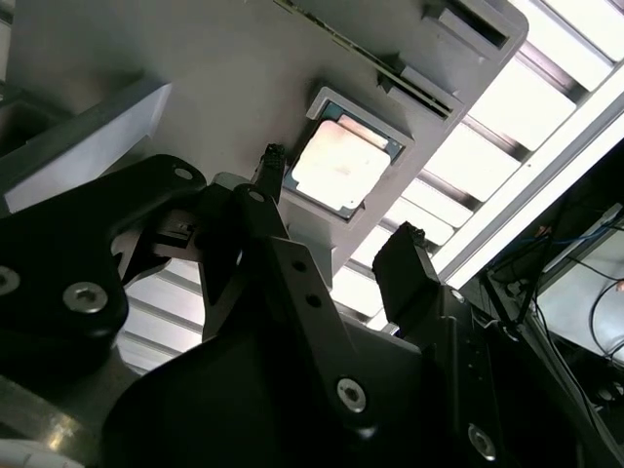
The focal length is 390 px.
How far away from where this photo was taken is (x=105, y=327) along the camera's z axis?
0.200 feet

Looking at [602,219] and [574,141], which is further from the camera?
[602,219]

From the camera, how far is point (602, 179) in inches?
37.83

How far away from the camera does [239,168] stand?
0.226m

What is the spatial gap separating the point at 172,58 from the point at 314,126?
7.9 centimetres

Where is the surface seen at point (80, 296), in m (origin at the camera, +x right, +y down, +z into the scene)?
(-0.038, 0.011, 0.063)

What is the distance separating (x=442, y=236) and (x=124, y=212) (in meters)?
0.216

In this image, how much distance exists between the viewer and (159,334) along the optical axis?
317 mm

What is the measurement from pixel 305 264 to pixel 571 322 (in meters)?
1.498

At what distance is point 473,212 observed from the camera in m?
0.249

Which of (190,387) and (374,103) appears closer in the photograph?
(190,387)

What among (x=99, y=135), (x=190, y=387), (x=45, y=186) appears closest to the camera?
(x=190, y=387)

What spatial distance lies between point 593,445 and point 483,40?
0.498ft

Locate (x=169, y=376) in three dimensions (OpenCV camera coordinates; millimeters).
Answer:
(-22, 23, 60)

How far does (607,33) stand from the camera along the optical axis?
0.618 ft

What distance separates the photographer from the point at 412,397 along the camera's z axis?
0.076m

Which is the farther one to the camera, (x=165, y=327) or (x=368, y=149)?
(x=165, y=327)

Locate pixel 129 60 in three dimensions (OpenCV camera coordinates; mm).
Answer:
(-92, -87, 195)

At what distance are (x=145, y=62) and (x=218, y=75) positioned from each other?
1.47 inches

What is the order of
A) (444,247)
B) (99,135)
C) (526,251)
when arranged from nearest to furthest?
(99,135)
(444,247)
(526,251)

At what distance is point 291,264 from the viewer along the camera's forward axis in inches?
3.42

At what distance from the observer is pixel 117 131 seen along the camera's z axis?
161 mm

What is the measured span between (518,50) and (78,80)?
0.223m
